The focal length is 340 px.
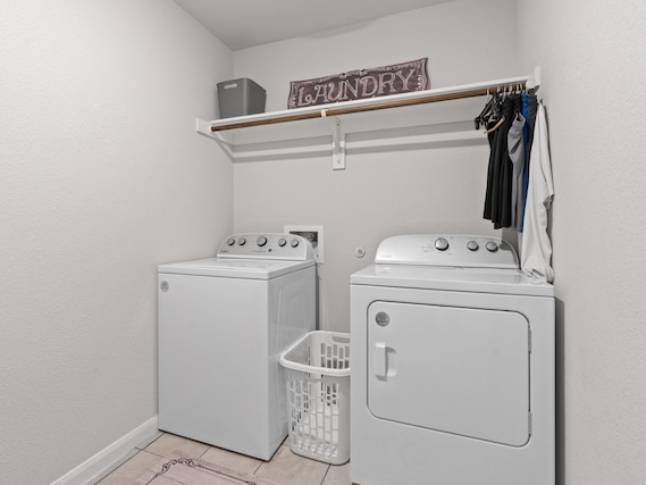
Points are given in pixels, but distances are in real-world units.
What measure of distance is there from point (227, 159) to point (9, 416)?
182cm

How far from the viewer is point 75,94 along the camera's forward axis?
4.60 ft

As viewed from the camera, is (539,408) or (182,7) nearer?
(539,408)

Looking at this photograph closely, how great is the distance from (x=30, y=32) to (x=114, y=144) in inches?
19.1

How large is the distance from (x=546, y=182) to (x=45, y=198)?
6.31ft

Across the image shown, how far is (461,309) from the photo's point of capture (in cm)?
129

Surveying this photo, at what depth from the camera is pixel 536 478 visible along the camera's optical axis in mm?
1219

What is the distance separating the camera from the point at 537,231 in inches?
53.7

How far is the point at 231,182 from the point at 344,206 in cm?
89

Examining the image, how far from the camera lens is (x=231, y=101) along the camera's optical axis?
7.33ft

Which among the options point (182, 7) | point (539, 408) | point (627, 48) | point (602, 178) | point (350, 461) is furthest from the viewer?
point (182, 7)

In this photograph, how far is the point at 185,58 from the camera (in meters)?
2.05

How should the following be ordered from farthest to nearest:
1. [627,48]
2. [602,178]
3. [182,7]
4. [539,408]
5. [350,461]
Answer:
[182,7] → [350,461] → [539,408] → [602,178] → [627,48]

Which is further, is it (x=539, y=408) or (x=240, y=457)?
(x=240, y=457)

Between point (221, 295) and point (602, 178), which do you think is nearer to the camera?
point (602, 178)

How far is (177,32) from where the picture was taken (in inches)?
78.0

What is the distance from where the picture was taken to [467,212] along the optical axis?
2.01 m

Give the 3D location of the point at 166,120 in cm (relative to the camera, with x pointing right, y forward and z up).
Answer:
(-89, 189, 69)

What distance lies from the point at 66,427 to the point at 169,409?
50cm

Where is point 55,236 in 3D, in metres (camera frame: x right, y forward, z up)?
(-1.08, 1.33, 0.02)

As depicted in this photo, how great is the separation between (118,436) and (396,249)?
1689 mm

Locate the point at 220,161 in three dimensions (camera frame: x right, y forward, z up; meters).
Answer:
(-0.72, 2.37, 0.57)

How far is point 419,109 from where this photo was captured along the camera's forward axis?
6.22 feet
